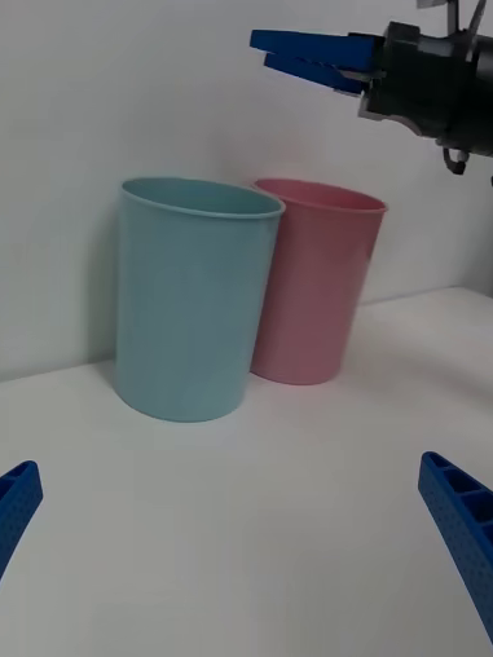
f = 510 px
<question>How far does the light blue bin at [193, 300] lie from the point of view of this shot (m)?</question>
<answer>0.44 m</answer>
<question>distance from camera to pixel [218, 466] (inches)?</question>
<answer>17 in</answer>
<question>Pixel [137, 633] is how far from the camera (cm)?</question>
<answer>29 cm</answer>
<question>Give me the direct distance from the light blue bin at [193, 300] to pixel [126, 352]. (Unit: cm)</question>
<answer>10 cm</answer>
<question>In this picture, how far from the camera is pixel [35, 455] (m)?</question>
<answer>0.42 m</answer>
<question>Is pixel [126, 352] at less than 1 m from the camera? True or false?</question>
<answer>true</answer>
